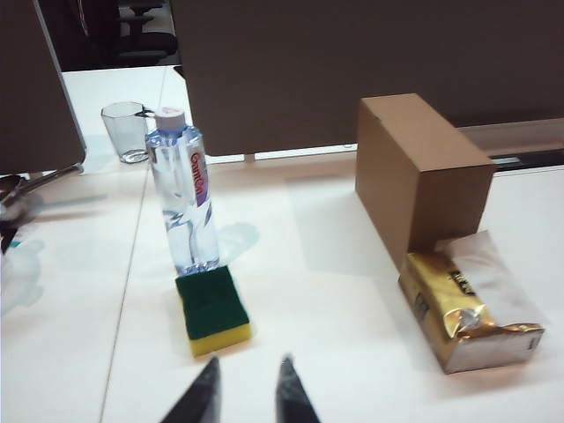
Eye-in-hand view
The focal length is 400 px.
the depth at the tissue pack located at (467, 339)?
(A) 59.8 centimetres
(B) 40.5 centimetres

(B) 40.5 centimetres

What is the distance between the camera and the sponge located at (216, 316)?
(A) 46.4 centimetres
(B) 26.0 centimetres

(A) 46.4 centimetres

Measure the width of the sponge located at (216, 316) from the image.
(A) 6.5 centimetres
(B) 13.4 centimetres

(A) 6.5 centimetres

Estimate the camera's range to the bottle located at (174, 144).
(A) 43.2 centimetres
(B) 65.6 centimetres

(A) 43.2 centimetres

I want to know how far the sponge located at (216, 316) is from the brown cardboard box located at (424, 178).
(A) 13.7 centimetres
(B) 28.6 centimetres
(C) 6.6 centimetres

(B) 28.6 centimetres

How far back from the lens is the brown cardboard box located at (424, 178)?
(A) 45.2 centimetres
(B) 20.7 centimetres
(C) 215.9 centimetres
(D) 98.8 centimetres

(A) 45.2 centimetres

